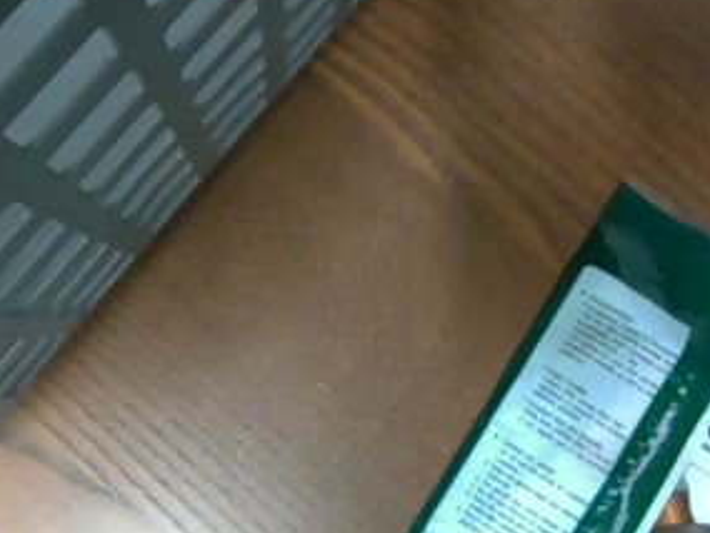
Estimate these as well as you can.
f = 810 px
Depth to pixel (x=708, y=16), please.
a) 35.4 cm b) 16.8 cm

a

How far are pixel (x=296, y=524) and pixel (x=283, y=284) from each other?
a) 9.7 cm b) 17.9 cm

a

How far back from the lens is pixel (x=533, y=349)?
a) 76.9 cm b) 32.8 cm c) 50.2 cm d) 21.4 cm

b

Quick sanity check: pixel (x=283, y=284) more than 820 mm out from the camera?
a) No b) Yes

a

